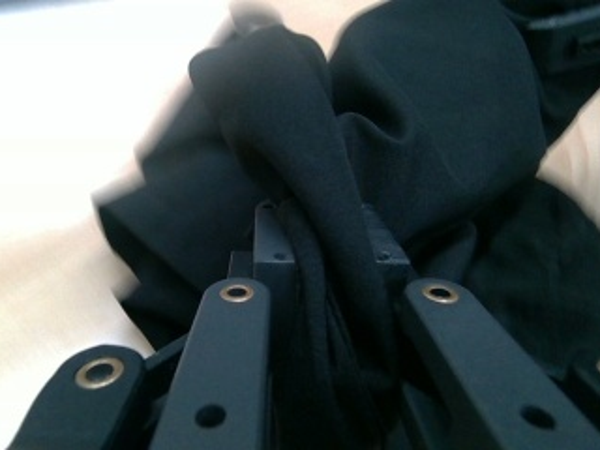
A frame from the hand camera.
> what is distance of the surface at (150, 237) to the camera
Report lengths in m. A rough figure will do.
0.18 metres
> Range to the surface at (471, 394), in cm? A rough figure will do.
5 centimetres
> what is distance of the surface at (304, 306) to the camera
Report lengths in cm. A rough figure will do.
9 centimetres
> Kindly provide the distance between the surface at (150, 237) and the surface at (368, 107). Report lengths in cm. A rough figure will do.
11 centimetres
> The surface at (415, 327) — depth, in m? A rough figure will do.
0.07 metres
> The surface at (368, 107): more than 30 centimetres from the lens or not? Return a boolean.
false
